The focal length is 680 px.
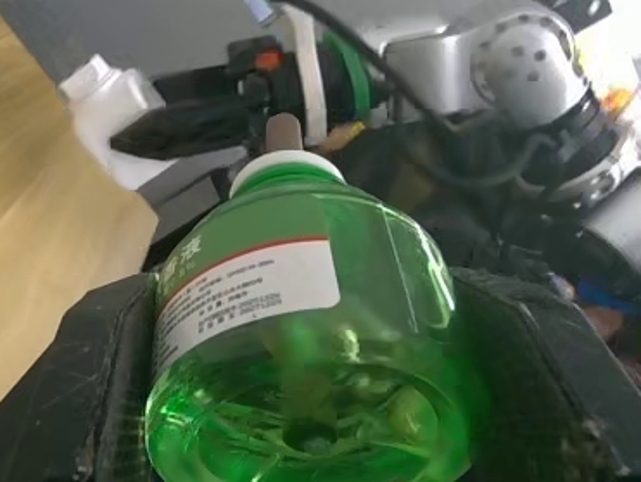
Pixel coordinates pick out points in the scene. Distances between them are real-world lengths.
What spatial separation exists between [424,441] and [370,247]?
0.025 metres

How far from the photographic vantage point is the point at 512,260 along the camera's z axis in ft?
1.304

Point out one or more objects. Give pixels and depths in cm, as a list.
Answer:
- green bottle [304,360]: 7.3 cm

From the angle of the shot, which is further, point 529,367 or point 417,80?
point 417,80

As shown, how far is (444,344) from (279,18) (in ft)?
0.980

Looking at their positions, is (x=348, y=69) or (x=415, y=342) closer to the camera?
(x=415, y=342)

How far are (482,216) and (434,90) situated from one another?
7.6cm

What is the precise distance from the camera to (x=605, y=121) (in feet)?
1.232

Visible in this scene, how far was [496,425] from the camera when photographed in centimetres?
8.0

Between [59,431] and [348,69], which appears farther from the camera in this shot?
[348,69]

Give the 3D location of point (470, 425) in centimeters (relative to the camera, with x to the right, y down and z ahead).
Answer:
(1.7, 2.1, 8.2)

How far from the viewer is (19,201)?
38.6 centimetres

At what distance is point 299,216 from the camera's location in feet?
0.275

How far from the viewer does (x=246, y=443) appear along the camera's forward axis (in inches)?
3.29

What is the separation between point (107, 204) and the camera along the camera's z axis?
481 mm

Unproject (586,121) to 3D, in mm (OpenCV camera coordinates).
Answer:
(136, -62, 370)

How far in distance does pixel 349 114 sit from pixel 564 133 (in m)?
0.111

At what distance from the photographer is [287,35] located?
34.8 cm
